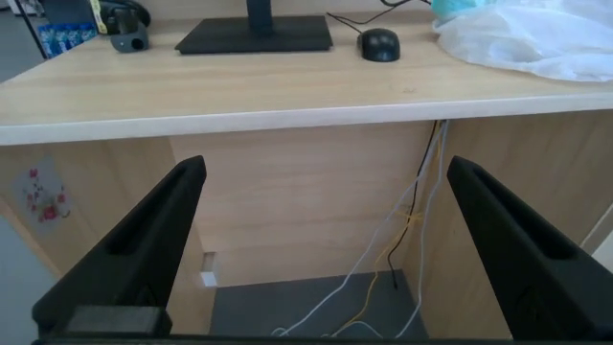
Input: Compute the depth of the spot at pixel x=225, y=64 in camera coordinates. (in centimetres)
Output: Its depth is about 40.9 centimetres.
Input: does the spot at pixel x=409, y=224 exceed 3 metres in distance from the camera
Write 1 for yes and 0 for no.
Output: 0
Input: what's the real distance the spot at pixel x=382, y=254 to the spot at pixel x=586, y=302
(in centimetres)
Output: Close to 115.5 centimetres.
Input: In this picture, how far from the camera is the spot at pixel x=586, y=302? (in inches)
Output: Depth: 2.7 inches.
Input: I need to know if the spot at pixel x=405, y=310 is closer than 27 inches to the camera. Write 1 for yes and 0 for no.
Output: 0
